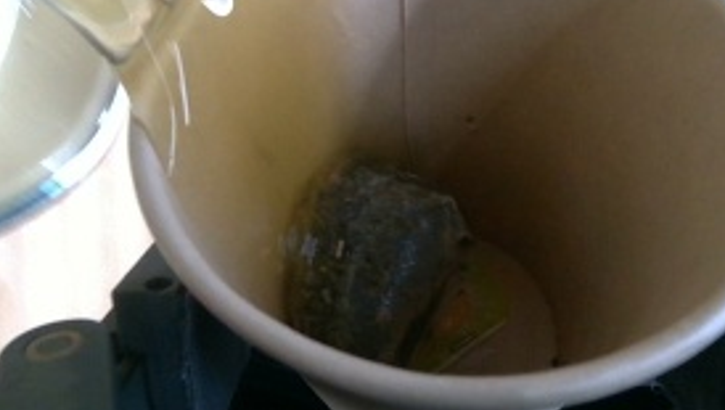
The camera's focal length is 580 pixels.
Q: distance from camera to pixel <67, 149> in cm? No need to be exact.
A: 13 centimeters
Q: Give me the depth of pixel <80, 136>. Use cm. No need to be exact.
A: 13 centimeters
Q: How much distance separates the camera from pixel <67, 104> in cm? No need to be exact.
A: 13 centimeters
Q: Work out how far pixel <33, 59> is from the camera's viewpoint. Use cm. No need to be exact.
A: 13 centimeters
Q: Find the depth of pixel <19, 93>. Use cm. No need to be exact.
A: 13 centimeters
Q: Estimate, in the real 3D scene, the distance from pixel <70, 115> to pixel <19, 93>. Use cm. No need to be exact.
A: 1 centimeter
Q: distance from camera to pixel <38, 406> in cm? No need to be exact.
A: 6 centimeters
